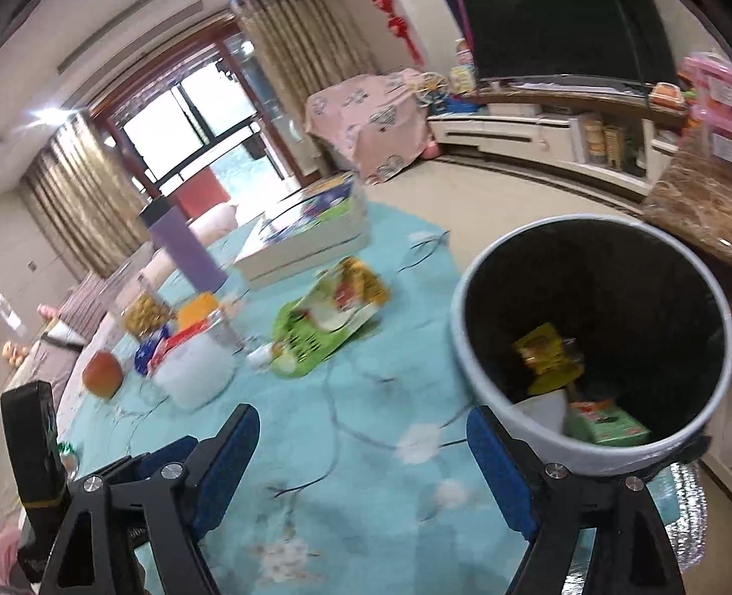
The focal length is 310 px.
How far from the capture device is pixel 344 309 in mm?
242

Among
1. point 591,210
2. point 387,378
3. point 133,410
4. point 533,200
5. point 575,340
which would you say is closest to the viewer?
point 387,378

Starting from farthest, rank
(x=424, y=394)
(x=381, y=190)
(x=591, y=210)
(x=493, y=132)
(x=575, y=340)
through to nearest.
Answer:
(x=381, y=190) > (x=493, y=132) > (x=591, y=210) > (x=575, y=340) > (x=424, y=394)

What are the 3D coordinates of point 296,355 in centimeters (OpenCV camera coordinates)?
(-5.7, 4.7, 24.7)

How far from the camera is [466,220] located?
4.030 feet

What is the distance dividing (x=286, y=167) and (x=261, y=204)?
0.65m

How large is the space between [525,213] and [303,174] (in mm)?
2201

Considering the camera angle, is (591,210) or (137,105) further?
(137,105)

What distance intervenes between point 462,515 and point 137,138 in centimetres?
432.8

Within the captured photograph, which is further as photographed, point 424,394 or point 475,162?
point 475,162

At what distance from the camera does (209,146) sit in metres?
3.16

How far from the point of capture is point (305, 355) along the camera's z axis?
0.805ft

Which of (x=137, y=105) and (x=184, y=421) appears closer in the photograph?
(x=184, y=421)

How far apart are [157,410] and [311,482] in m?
0.27

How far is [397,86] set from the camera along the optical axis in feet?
5.79

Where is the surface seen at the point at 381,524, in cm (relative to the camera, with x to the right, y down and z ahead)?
(0.9, 11.7, 12.9)

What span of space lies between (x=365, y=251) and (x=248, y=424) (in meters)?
0.28

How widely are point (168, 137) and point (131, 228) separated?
160.6 centimetres

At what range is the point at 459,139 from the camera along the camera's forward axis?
1.66m

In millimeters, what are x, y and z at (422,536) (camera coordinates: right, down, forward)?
(29, 116, 117)

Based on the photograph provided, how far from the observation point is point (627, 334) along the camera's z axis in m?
0.20

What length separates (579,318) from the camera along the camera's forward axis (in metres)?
0.23

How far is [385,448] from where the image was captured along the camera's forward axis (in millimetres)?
164
